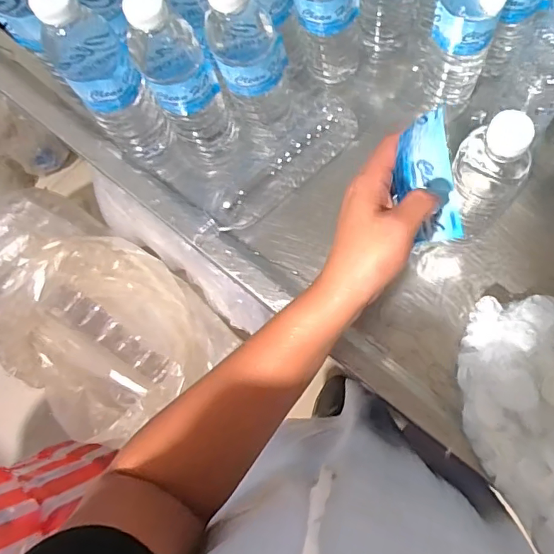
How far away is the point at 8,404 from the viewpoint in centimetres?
144.0

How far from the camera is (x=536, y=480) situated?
395 mm

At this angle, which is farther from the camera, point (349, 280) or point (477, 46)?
point (477, 46)

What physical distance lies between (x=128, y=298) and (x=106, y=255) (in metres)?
0.103

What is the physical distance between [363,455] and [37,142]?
135.6 cm

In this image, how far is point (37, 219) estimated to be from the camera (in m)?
1.145

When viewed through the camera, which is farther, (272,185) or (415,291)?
(272,185)

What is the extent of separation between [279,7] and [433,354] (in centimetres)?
37.3

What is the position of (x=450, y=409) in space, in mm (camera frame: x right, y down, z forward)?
(173, 131, 464)

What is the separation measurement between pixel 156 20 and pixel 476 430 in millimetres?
441

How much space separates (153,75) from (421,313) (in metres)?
0.340

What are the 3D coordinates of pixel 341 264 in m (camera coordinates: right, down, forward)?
(0.045, -0.008, 0.322)

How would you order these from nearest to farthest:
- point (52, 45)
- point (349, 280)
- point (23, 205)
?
point (349, 280) → point (52, 45) → point (23, 205)

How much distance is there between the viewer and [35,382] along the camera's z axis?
1.213m

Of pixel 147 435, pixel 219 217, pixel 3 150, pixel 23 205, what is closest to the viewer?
pixel 147 435

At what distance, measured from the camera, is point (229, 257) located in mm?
533

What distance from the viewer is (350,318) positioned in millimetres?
324

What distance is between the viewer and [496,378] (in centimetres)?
42.1

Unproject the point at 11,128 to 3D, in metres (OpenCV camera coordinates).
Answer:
(-0.650, -0.373, 1.325)

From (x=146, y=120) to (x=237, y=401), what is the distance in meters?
0.322

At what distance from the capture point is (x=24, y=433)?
4.759 ft

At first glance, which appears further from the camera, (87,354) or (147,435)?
(87,354)

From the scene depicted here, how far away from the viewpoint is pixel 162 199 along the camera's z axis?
562 millimetres
